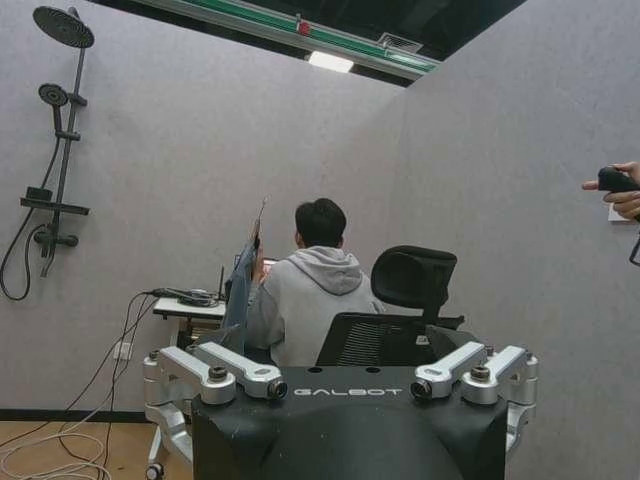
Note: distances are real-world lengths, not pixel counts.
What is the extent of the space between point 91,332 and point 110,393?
14.00 inches

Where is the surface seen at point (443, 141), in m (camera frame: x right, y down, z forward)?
(0.662, -0.529, 2.043)

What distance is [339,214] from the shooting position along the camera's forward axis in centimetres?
145.5

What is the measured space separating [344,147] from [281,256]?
78.8cm

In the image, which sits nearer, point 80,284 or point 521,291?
point 521,291

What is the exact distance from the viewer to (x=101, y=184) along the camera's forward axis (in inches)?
82.88

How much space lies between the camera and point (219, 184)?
226.8cm

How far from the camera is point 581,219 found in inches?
47.97

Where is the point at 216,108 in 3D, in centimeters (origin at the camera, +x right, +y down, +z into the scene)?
(-57.6, -77.3, 224.9)

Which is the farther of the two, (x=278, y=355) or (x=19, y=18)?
(x=19, y=18)

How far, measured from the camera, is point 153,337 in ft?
7.14

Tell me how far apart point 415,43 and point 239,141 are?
3.41 m

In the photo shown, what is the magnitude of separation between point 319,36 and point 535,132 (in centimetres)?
333.3

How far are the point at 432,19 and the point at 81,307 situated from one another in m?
5.20

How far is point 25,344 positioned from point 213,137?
1486mm

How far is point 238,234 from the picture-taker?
2.31m

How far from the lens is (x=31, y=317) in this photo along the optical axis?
2034 millimetres

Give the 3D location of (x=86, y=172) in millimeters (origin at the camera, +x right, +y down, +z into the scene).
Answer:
(-1232, -376, 2084)

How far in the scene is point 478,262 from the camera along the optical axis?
1.65 m

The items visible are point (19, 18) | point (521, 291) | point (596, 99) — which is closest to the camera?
point (596, 99)

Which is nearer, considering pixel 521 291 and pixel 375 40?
pixel 521 291

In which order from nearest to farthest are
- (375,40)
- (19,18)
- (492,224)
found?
(492,224) < (19,18) < (375,40)

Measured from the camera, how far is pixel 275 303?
1.31 m
